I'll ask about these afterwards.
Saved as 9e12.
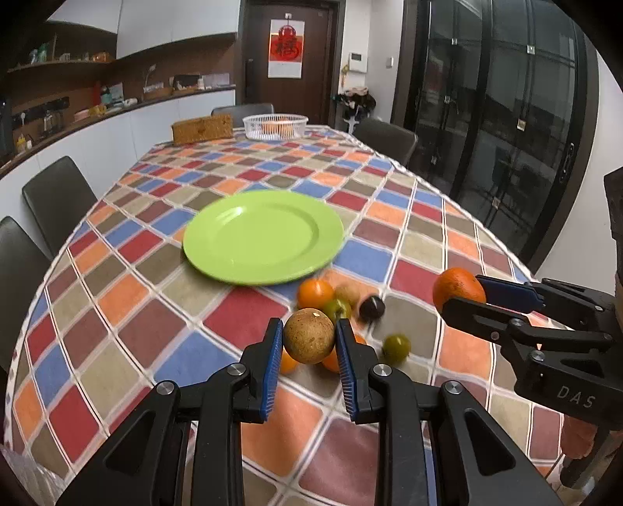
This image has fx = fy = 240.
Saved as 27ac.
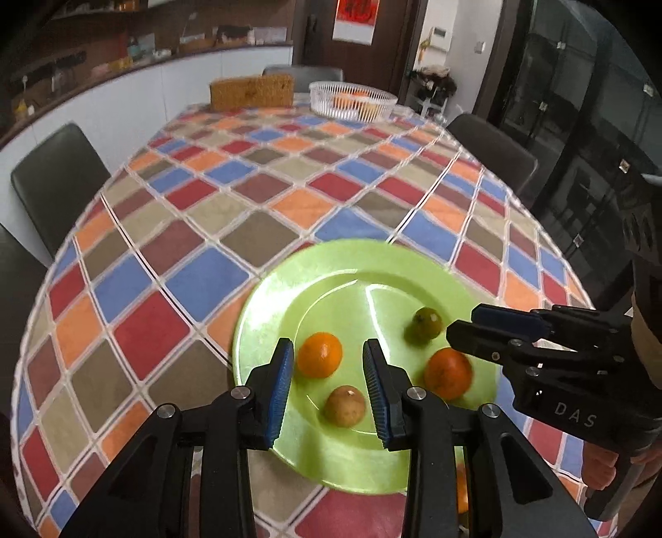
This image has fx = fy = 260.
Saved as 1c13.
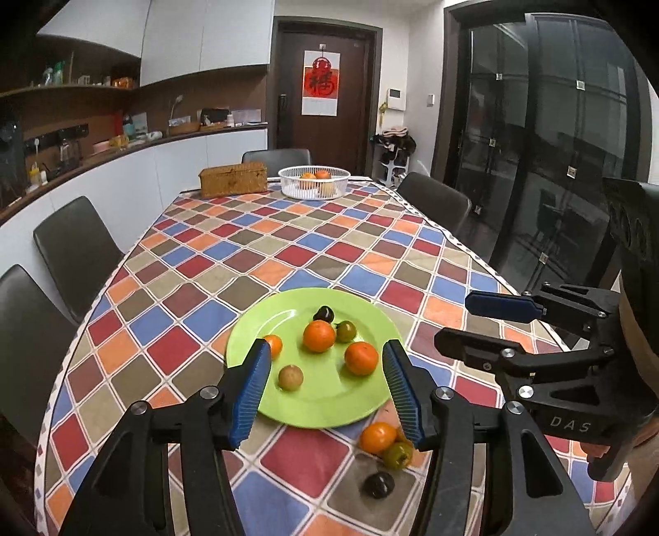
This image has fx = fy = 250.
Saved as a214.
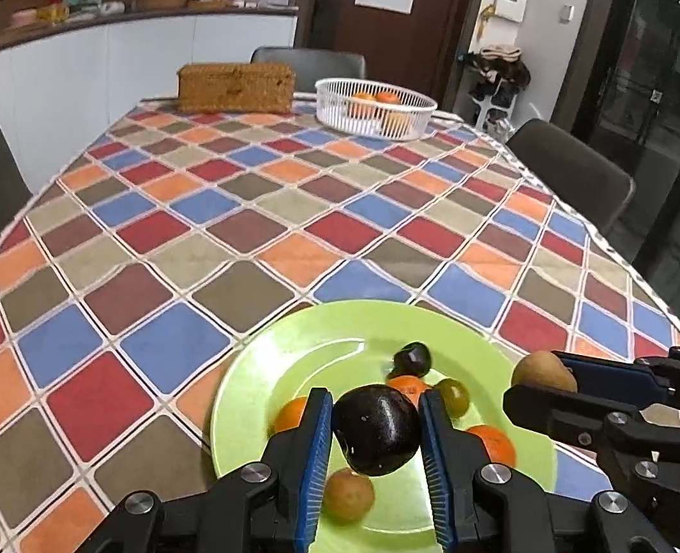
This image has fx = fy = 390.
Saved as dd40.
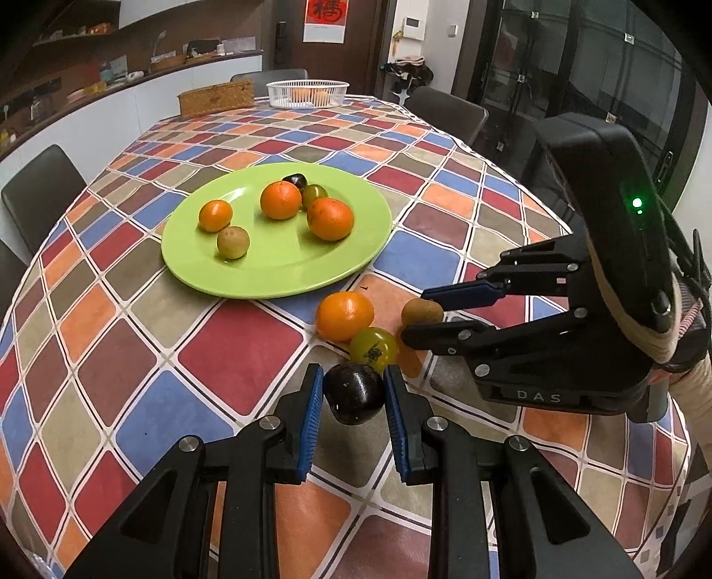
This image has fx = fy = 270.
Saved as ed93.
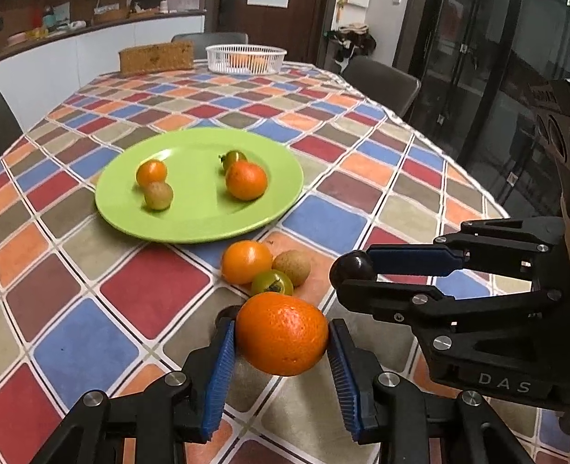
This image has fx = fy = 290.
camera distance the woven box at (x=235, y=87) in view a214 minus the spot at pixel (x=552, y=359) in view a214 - 607 mm
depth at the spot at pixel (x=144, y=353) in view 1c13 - 285 mm
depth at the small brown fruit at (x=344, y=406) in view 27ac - 146 mm
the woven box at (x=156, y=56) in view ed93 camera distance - 740 mm
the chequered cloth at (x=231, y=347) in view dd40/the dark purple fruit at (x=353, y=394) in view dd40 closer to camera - The dark purple fruit
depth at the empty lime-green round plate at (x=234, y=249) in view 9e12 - 302 mm
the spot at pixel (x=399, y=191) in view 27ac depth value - 367 mm
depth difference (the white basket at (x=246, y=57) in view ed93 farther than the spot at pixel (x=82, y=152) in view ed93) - 364 mm
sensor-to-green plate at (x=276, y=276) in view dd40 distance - 192 mm
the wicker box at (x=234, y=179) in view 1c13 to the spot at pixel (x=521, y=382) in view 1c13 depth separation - 749 mm
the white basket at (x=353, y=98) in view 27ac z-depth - 522 mm
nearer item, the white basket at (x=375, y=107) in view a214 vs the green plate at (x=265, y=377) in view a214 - The green plate
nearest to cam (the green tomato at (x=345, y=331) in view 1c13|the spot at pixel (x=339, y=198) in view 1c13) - The green tomato at (x=345, y=331) in view 1c13
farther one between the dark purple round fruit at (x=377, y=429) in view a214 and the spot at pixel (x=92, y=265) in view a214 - The spot at pixel (x=92, y=265) in view a214
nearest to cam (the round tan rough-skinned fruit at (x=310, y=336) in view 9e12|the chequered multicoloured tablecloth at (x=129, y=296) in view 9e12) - The round tan rough-skinned fruit
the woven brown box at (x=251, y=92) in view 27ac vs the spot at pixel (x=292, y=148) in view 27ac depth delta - 143 mm
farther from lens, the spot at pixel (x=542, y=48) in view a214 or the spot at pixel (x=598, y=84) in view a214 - The spot at pixel (x=542, y=48) in view a214
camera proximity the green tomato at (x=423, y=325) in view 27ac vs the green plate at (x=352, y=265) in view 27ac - The green tomato
